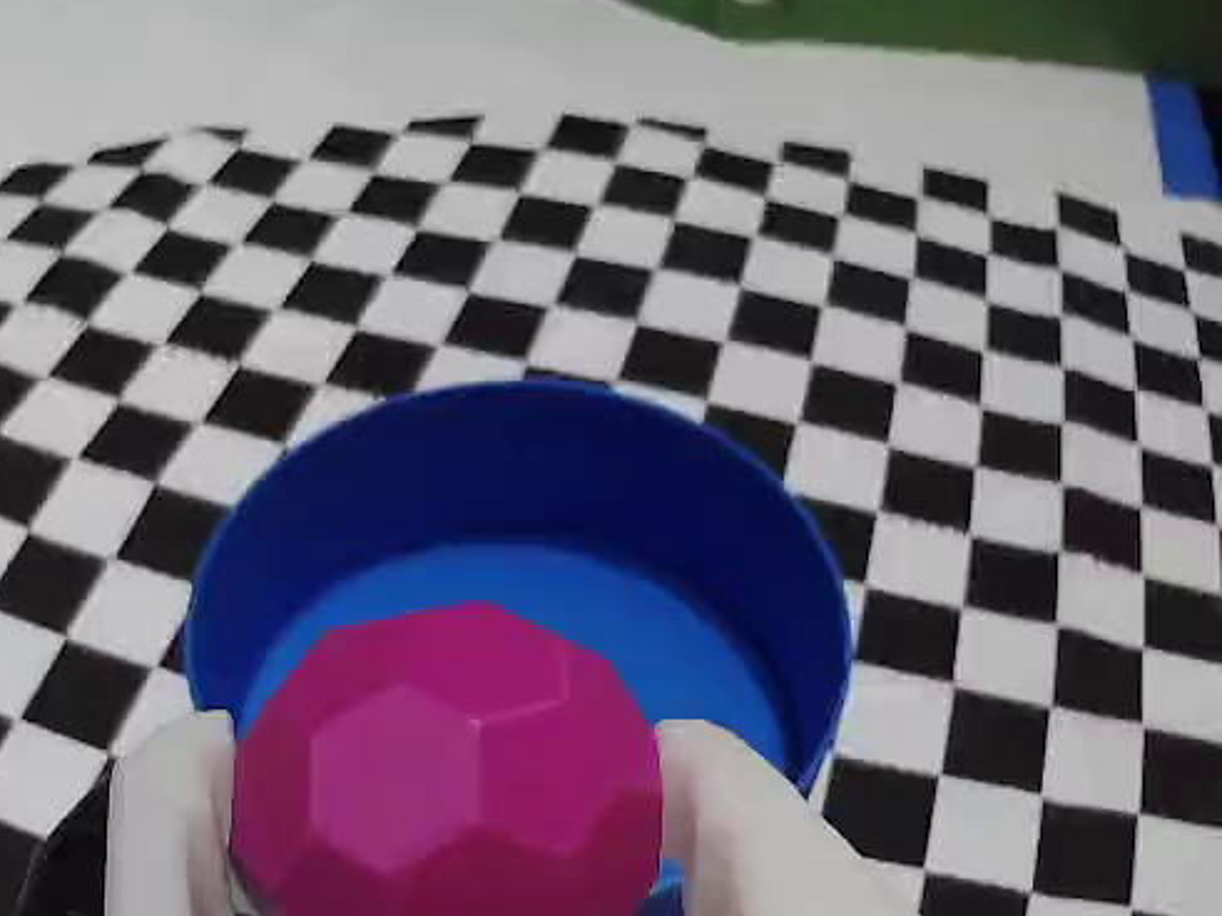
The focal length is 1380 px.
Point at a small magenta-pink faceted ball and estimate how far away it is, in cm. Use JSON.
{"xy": [451, 802], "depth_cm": 10.3}
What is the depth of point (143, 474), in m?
0.270
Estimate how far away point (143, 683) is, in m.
0.238
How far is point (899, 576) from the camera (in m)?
0.258
